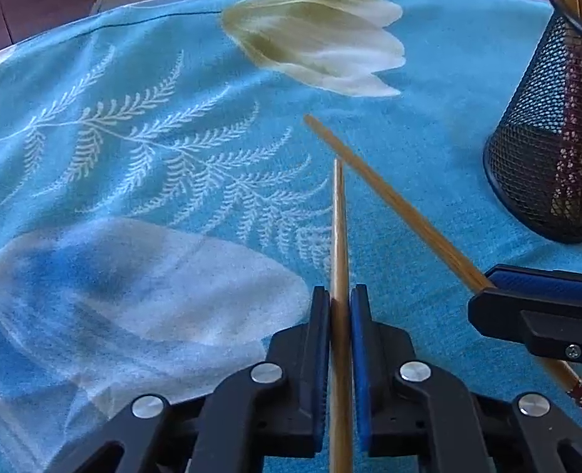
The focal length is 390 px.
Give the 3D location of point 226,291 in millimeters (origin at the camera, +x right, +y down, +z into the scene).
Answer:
(-24, 20, 140)

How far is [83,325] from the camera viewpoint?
0.418 feet

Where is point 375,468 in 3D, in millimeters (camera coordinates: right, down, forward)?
(25, 76, 107)

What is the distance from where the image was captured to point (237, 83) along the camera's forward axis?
19.9cm

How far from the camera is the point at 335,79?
20.7 cm

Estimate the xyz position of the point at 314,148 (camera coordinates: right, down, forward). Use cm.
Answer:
(1.1, -4.1, 17.8)

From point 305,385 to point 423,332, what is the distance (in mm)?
69

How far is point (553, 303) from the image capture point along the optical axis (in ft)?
0.31

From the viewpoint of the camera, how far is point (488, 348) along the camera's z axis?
128 millimetres

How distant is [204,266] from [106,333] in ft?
0.15

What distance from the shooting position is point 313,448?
0.233 feet

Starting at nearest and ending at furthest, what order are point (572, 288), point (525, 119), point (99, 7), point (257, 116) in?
point (572, 288)
point (525, 119)
point (257, 116)
point (99, 7)

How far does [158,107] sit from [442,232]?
0.506ft

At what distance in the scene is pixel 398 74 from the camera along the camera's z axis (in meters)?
0.21

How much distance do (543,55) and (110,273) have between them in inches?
7.96

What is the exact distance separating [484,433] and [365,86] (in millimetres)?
189

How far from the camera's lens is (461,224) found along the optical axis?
6.23 inches

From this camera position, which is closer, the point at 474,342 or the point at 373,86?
the point at 474,342

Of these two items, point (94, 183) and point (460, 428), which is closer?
point (460, 428)

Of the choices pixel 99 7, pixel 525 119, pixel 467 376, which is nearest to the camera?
pixel 467 376

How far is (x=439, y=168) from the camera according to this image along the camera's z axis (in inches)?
6.88

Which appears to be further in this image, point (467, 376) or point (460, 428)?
point (467, 376)

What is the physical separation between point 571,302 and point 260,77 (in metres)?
0.19
